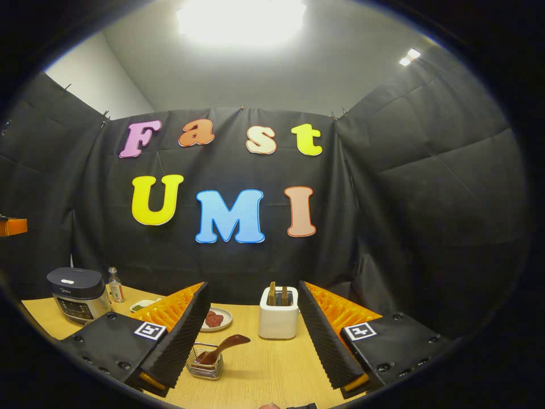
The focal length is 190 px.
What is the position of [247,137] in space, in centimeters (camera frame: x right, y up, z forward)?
(-15.1, 48.2, 107.2)

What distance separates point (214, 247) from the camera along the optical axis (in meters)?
0.871

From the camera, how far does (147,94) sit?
2.310m

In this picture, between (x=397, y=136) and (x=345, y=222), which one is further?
(x=345, y=222)

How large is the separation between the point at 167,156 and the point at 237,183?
0.497 m

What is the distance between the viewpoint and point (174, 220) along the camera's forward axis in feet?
2.858

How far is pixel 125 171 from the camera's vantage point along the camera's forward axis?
2.849 ft

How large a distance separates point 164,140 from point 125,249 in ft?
2.705

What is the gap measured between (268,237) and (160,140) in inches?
38.35

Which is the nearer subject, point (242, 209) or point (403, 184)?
point (403, 184)

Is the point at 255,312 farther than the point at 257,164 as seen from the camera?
No

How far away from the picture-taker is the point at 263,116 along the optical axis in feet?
3.716

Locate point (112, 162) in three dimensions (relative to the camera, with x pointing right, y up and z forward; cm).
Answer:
(-109.0, 34.6, 85.4)

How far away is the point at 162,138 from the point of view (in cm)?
97.1

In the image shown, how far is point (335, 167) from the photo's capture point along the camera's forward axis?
42.06 inches

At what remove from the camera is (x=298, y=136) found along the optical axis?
1121mm

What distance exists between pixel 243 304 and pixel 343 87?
3.193m

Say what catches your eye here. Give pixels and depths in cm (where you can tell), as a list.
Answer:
- wooden table [265,375]
- cooker [78,291]
- small wire holder [204,368]
- white box [279,313]: 41.6 cm
- small bottle [116,288]: 46.6 cm
- wooden spoon [225,346]
